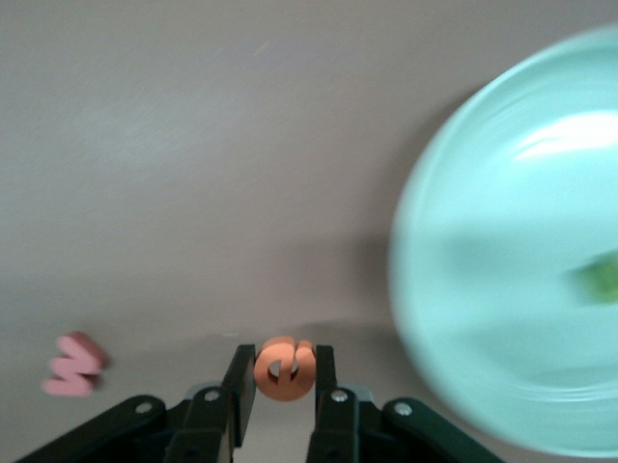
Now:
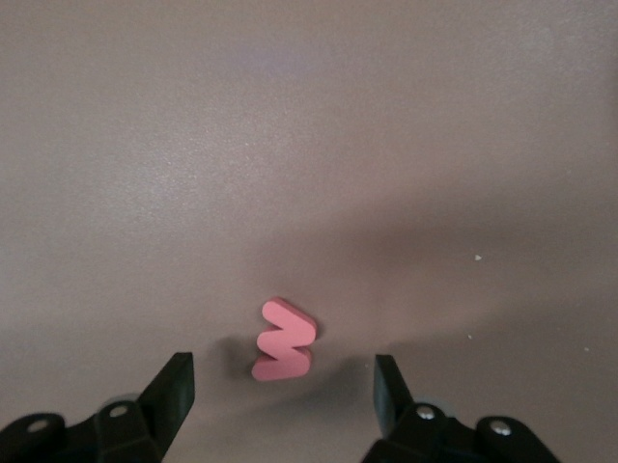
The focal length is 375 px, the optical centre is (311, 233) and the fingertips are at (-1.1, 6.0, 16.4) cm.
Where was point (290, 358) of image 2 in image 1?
[74, 381]
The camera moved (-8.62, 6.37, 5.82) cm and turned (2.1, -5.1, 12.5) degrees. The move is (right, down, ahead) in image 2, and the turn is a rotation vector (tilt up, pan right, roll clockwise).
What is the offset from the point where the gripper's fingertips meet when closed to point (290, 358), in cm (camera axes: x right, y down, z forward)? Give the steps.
In image 1: (74, 381)
Lens distortion: small
Corrected for the turn = (74, 381) rotated by (-2.1, 5.1, -12.5) degrees = (152, 433)
Parallax in x = 152 - 290 = -138 px
Pixels from centre = 152 - 311 = -159 px
Depth = (focal length * move right - pixels from centre * move ahead) / parallax = (375 * (-8.62) - (-159) * 5.82) / (-138) = (-3232.5 - (-925.38)) / (-138) = -2307.12 / (-138) = 16.7 cm
Right of the camera = (x - centre x) * depth / focal length = (290 - 311) * 16.7 / 375 = -0.9 cm
Down from the camera = (y - centre y) * depth / focal length = (358 - 233) * 16.7 / 375 = 5.6 cm
Offset = (right, down, depth) - fingertips = (-0.9, 5.6, 16.7) - (-1.1, 6.0, 16.4) = (0.2, -0.4, 0.3) cm
If I closed now, would that point be between the fingertips? yes
